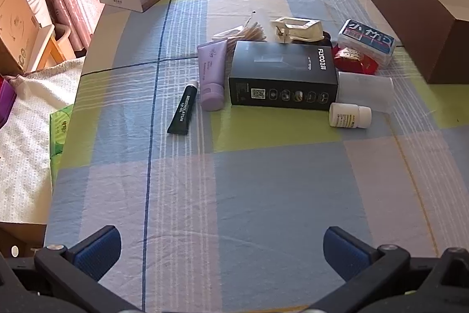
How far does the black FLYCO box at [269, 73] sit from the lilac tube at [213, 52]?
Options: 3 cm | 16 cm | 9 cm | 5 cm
9 cm
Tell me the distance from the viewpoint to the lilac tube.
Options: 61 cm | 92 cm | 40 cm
40 cm
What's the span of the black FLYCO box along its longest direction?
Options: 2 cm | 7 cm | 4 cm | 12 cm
12 cm
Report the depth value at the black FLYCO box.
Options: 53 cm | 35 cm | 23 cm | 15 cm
35 cm
